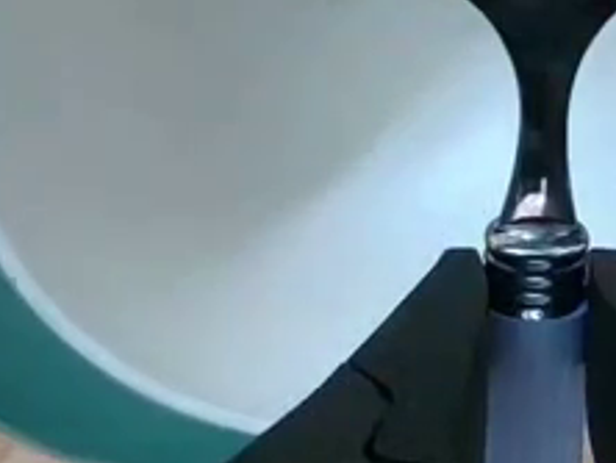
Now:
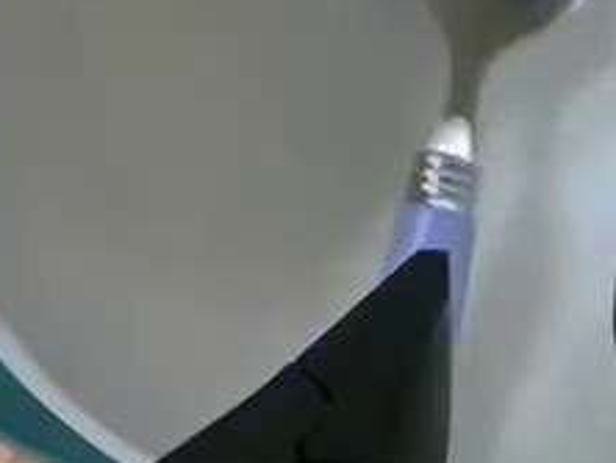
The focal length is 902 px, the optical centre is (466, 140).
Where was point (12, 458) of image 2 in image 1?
out of view
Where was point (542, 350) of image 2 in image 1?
hidden
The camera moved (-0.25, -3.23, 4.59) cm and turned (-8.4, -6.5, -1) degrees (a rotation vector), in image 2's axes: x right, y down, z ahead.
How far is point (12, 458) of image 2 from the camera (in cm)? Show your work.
Same point in image 1: out of view, so can't triangulate
Depth by eye ≈ 21.5 cm
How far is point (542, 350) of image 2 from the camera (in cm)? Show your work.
Same point in image 1: hidden, so can't triangulate
Depth by eye ≈ 16.2 cm
